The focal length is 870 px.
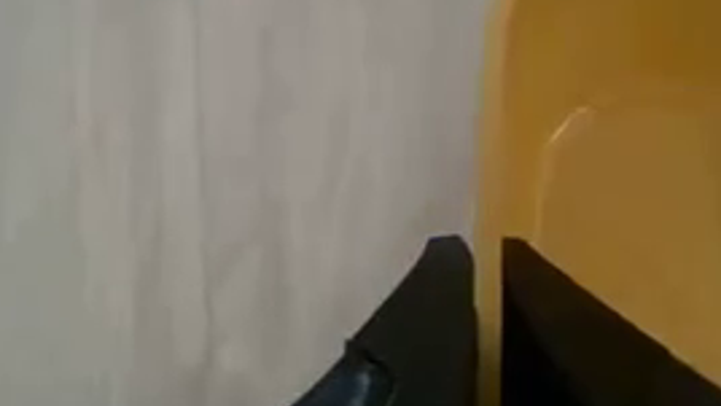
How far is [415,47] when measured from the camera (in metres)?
0.152

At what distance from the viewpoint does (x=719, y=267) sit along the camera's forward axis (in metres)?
0.139

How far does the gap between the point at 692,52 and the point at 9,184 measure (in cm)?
11.6

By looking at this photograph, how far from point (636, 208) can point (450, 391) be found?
0.083m

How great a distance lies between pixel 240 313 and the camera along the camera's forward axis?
14.6cm

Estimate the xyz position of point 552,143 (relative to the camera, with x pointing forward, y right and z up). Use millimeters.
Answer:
(144, 32, 10)

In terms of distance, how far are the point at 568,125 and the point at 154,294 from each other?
75 millimetres

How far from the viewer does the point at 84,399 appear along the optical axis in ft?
0.477

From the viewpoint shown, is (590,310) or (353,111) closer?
(590,310)

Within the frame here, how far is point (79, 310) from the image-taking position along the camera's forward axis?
0.148m

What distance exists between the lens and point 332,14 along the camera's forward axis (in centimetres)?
15.4

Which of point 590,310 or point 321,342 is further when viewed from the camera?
point 321,342

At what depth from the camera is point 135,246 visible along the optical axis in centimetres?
14.9

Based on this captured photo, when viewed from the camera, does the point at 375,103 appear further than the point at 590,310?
Yes

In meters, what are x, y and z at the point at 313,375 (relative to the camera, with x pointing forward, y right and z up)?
(0.144, -0.008, -0.028)

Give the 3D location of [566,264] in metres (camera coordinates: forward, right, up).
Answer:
(0.141, 0.033, -0.010)

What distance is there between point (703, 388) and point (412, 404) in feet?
0.076

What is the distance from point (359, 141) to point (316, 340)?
0.034 meters

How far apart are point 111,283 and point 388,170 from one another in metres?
0.050

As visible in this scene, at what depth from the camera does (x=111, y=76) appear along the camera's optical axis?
0.504 ft

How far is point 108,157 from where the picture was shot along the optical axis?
0.497 feet
